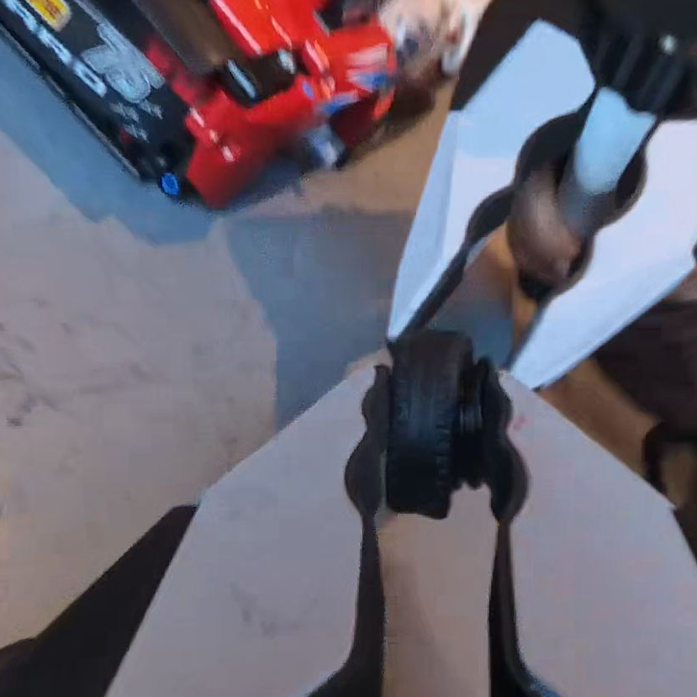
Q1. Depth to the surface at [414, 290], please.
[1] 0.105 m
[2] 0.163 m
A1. [2]

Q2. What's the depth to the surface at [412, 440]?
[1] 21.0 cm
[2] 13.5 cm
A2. [2]

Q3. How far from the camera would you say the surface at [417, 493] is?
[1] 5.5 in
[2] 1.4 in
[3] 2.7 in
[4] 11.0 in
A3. [1]

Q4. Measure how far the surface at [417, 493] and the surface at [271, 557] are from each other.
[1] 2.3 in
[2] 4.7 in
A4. [1]

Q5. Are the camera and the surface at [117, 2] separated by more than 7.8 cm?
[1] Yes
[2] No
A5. [1]

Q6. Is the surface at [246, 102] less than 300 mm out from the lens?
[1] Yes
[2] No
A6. [1]

